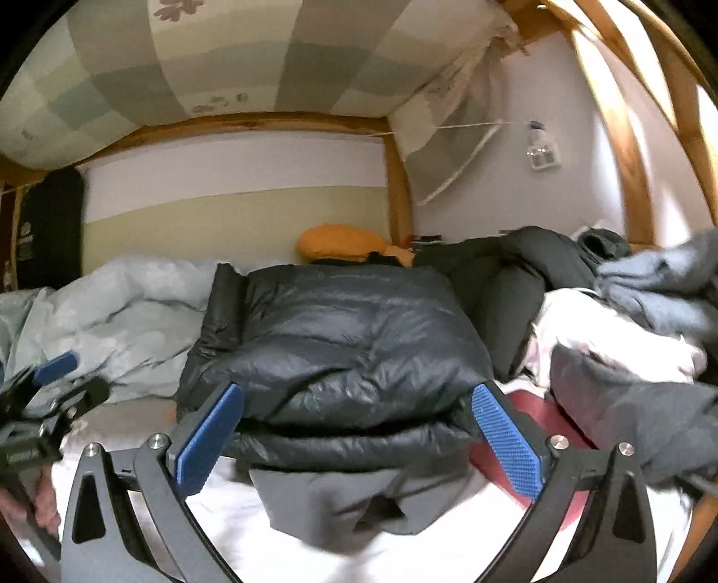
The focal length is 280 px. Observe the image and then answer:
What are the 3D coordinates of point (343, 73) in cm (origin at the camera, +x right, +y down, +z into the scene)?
(-4.7, -70.9, 63.2)

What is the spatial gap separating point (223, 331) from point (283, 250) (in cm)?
91.2

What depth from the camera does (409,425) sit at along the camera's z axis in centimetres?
16.3

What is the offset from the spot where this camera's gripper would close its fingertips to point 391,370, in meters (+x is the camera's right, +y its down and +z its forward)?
(0.019, 0.004, 0.033)

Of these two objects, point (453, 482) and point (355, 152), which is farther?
point (355, 152)

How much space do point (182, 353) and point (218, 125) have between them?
93.4 centimetres

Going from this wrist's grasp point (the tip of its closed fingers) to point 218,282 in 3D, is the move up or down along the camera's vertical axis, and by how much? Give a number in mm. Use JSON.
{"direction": "up", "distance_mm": 56}

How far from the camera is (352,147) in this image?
1.13 metres

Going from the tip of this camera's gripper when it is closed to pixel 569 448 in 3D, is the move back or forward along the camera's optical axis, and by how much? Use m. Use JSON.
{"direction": "back", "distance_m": 0.075}

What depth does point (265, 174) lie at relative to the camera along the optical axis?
1.01m

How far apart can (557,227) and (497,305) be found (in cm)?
37.7

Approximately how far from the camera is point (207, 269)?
2.108ft

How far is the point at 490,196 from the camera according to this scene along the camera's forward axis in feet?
2.51

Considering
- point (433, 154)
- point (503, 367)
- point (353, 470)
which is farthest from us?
point (433, 154)

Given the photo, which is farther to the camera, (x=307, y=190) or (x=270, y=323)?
(x=307, y=190)

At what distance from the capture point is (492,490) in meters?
0.19

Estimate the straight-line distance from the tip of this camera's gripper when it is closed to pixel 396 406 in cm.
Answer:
3.9

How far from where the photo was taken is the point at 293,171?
3.443ft

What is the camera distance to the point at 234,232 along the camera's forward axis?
3.254ft

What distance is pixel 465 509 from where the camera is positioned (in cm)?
17.7

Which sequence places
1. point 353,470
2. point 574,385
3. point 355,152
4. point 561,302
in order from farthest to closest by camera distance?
point 355,152 → point 561,302 → point 574,385 → point 353,470

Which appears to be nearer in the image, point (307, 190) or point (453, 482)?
point (453, 482)

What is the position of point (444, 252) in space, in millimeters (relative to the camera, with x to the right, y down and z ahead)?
(213, -125, 651)

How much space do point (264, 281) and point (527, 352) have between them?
42.7cm

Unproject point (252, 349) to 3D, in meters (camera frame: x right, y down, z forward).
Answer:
(-0.076, 0.034, 0.186)

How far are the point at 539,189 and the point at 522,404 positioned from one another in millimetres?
592

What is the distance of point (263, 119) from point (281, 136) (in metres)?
0.12
